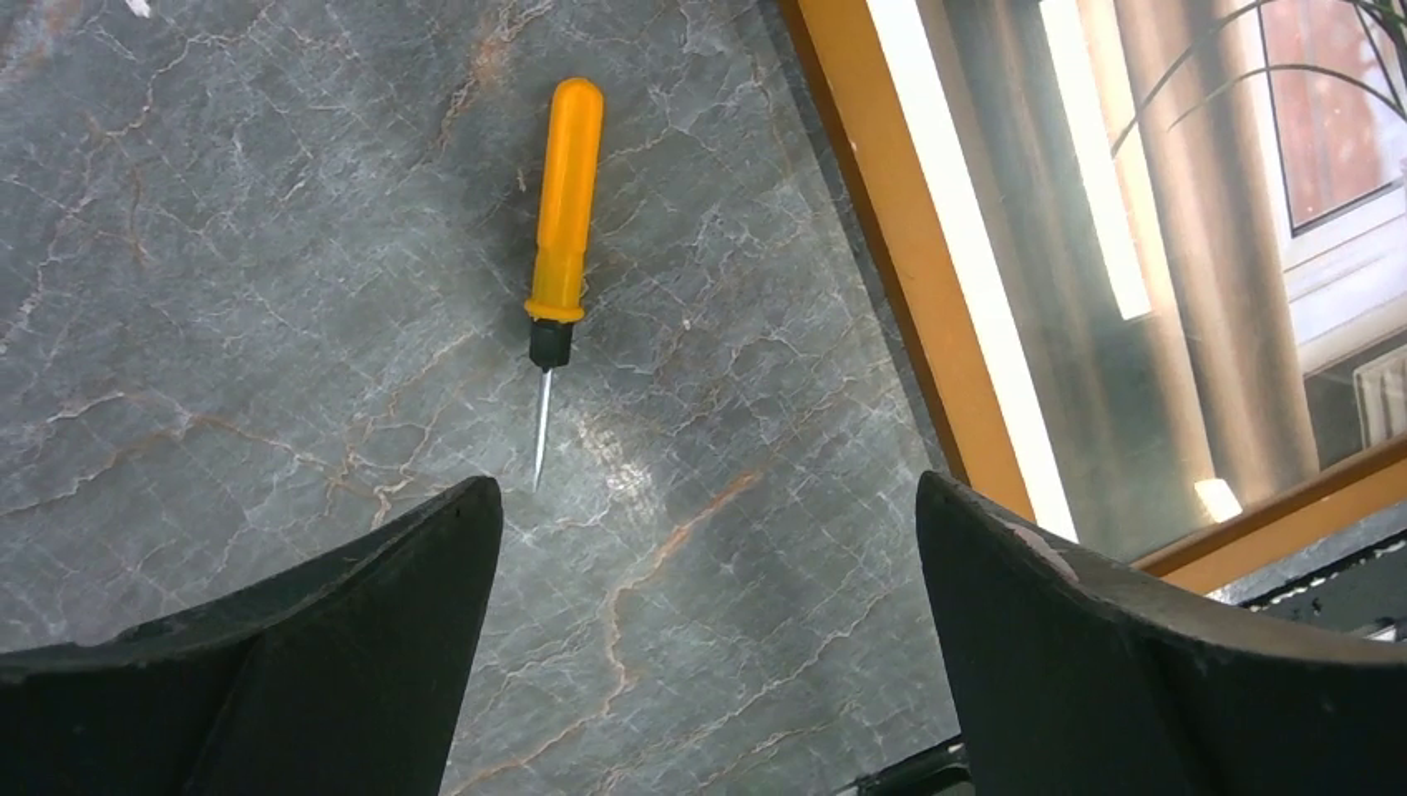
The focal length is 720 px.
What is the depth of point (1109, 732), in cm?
7.6
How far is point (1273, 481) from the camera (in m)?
0.304
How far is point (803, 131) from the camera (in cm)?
24.0
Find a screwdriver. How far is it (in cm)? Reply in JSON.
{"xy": [578, 103], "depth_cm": 21.4}
